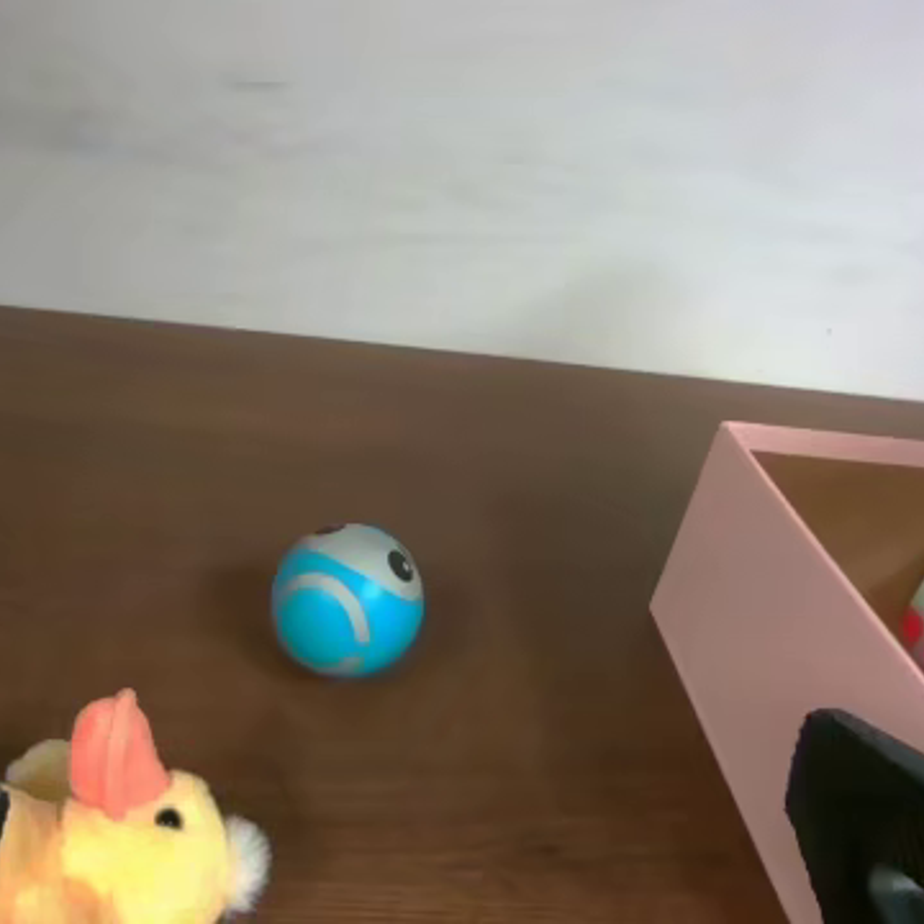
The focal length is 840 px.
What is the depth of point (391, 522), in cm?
42.6
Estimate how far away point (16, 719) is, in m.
0.290
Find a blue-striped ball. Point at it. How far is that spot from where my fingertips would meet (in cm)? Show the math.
Where the fingertips would meet: at (396, 759), depth ≈ 9.5 cm
Blue-striped ball: at (345, 578), depth ≈ 29.8 cm
Ahead = object depth - fingertip depth = 29.8 - 9.5 = 20.3 cm
Right of the fingertips ≈ -2.0 cm
Down from the fingertips ≈ 0.7 cm
Straight-line distance = √(ahead² + right² + down²) = √(20.3² + (-2.0)² + 0.7²) = 20.4 cm
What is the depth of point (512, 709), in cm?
32.7
